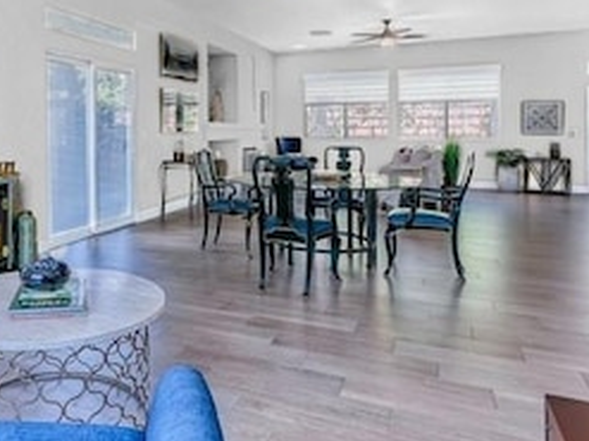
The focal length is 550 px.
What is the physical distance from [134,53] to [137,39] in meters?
0.19

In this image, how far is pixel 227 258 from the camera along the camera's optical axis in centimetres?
518

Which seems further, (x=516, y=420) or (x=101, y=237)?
(x=101, y=237)

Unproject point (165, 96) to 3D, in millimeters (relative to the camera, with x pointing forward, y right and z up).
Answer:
(7110, -1794, 1703)

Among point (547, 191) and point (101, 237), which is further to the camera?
point (547, 191)

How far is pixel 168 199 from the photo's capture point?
25.1 ft

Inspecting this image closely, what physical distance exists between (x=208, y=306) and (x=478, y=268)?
2.55 meters

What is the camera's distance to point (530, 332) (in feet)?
12.3

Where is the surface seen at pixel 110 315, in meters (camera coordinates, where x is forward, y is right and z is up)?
(1.95, -0.68, -0.34)

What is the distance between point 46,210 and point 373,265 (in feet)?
9.80

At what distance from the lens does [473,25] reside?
9.63 m

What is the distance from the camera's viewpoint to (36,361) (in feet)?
8.98

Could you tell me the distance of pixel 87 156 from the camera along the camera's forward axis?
5.70 meters

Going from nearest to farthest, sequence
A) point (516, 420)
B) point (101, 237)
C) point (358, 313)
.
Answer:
point (516, 420) → point (358, 313) → point (101, 237)

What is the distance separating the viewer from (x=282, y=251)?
18.3ft

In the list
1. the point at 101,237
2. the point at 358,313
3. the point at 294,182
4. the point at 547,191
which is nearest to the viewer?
the point at 358,313

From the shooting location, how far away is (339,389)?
277cm

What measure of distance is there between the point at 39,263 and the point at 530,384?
2299mm

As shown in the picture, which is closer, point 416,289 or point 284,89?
point 416,289

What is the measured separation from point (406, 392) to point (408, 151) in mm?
8518

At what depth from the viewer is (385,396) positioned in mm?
2754

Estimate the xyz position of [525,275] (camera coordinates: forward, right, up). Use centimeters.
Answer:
(515, 171, -36)

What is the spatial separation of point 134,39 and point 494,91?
290 inches
